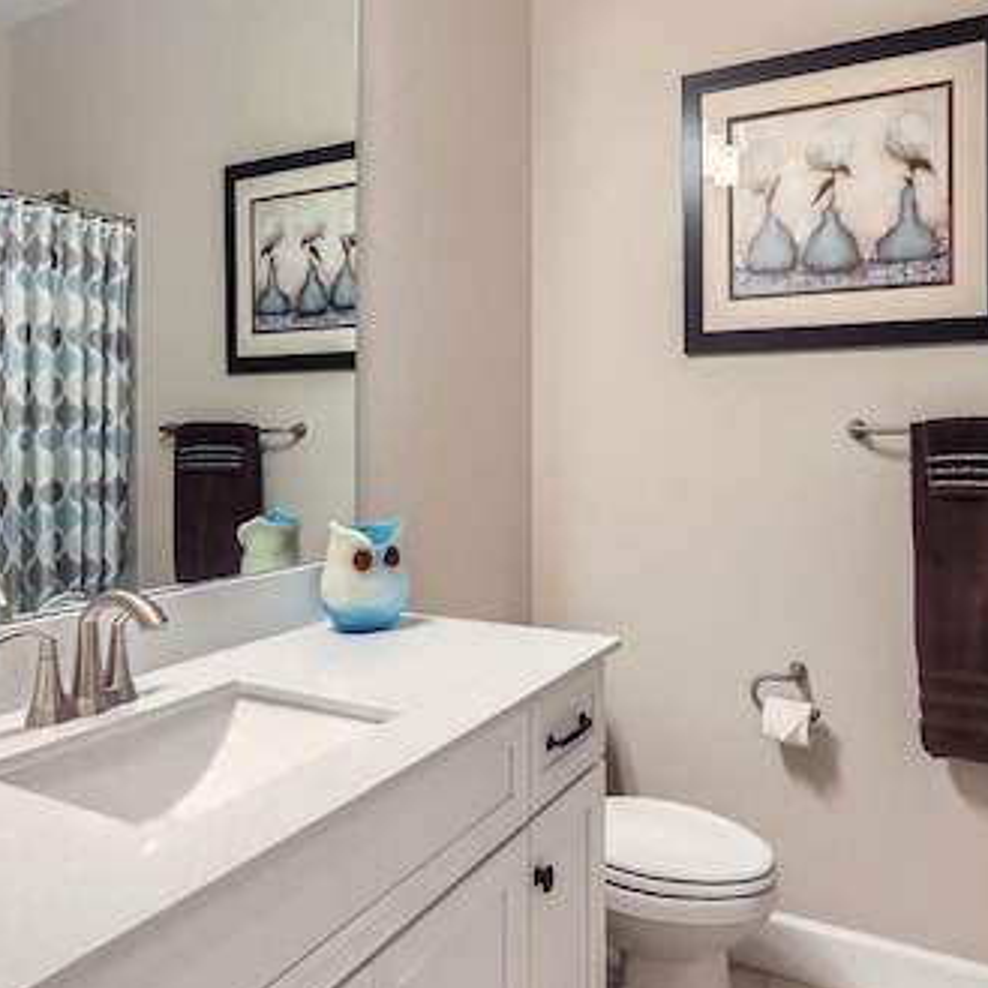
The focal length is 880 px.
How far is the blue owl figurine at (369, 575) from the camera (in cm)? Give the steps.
Opposite edges: (365, 522), (365, 633)
Physical span ~ 18.3 cm
Span in the image = 633 - 522 = 111 px
Distance from the camera = focal length * physical span / span in the image = 880 * 18.3 / 111 = 145.1 cm
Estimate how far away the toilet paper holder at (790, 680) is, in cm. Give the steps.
Opposite edges: (748, 692), (813, 692)
Physical span ~ 14.4 cm
Span in the image = 813 - 748 = 65 px
Distance from the camera = focal length * physical span / span in the image = 880 * 14.4 / 65 = 195.0 cm
